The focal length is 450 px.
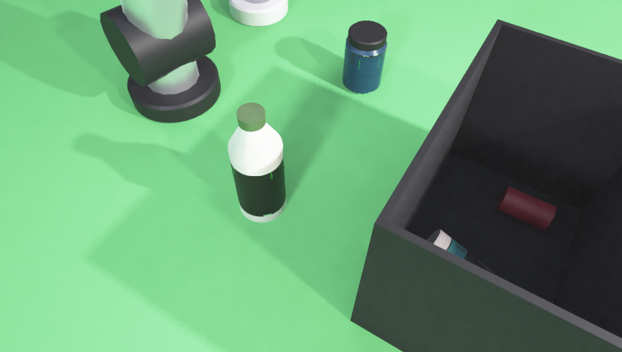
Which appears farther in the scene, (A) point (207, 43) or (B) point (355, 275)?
(A) point (207, 43)

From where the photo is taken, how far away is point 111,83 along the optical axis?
2.431 ft

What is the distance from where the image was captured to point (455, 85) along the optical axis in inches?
29.45

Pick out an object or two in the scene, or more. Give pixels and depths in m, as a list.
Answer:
- bottle (257,165): 0.492 m

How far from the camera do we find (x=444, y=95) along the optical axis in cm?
73.3

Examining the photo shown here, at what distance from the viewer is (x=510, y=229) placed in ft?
1.913

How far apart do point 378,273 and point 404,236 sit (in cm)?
7.4

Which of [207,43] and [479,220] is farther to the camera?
[207,43]

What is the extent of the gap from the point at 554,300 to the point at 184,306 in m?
0.432

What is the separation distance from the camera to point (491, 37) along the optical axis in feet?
1.544

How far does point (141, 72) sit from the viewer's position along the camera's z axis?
601mm

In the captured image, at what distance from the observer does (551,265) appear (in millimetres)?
554

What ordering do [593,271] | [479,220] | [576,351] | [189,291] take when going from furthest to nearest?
[479,220] > [189,291] > [593,271] > [576,351]

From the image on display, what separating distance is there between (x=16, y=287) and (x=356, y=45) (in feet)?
1.775

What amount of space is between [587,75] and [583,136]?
84mm

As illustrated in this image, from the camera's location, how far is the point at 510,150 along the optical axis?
1.959ft

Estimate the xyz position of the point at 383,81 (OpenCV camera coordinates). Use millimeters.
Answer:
(121, -159, 752)

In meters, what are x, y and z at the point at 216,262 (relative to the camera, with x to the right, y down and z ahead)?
(-0.117, 0.106, 0.555)
